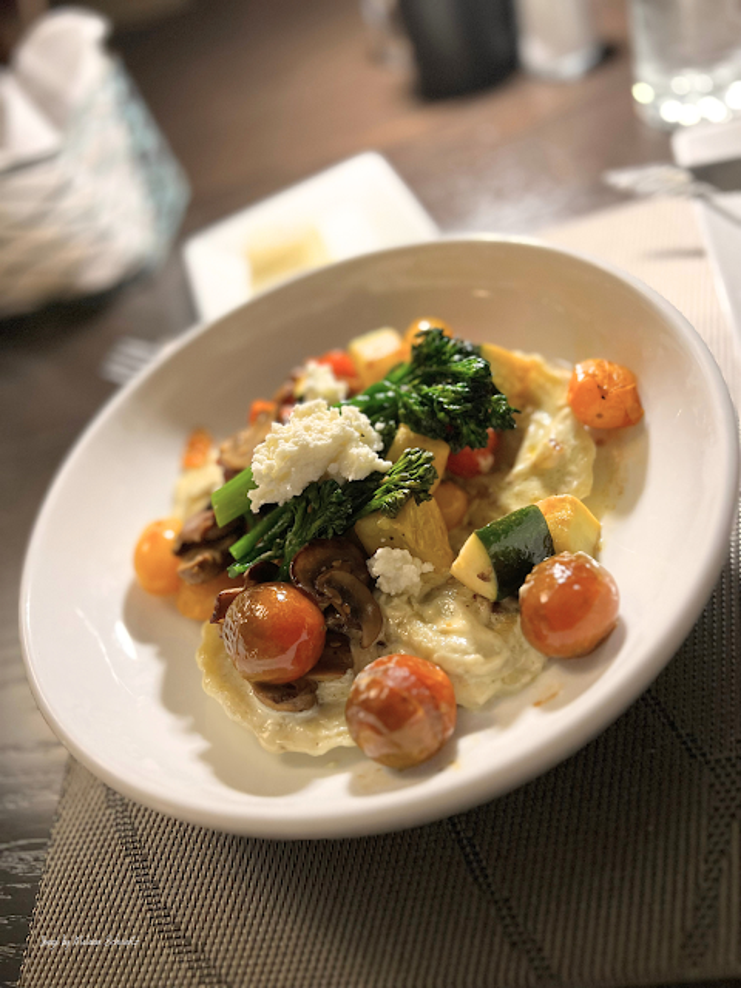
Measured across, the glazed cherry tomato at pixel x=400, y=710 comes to 2.9 cm.
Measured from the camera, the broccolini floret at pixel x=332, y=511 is 37.0 cm away.
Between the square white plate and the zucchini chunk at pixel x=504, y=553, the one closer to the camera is the zucchini chunk.
